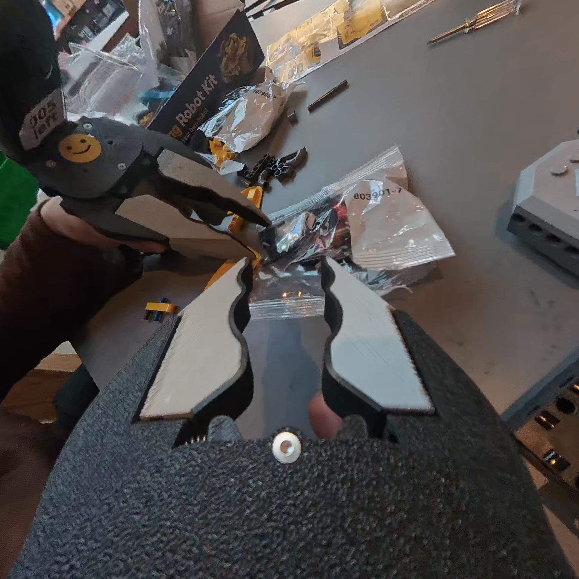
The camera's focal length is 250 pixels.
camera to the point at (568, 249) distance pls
The depth is 108 mm.
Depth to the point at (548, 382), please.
It's roughly 109 mm from the lens.
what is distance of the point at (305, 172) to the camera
230 mm, roughly.
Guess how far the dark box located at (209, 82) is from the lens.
315 mm, roughly.
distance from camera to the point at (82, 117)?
Somewhere near 187 mm.
